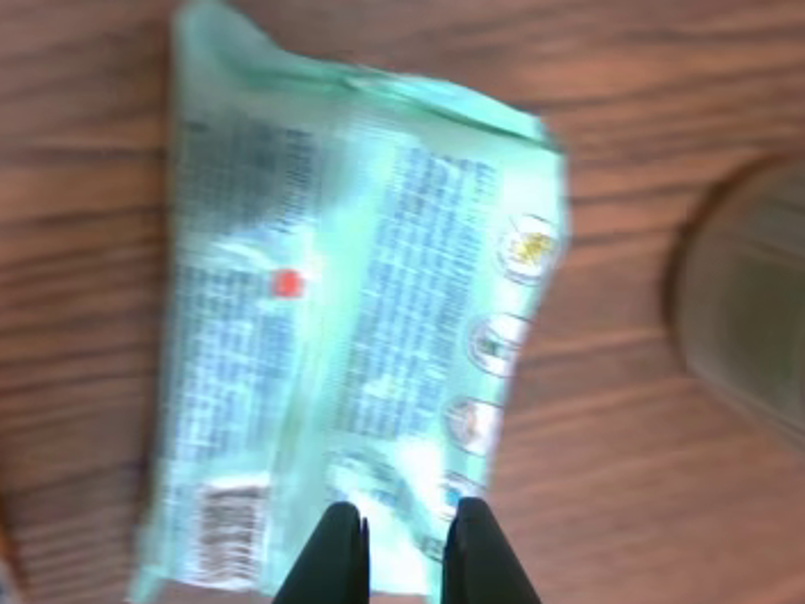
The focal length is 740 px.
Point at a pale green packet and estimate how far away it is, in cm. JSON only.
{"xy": [372, 217], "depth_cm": 13.3}
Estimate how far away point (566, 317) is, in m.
0.180
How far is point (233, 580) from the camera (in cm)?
16.0
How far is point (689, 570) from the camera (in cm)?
21.1
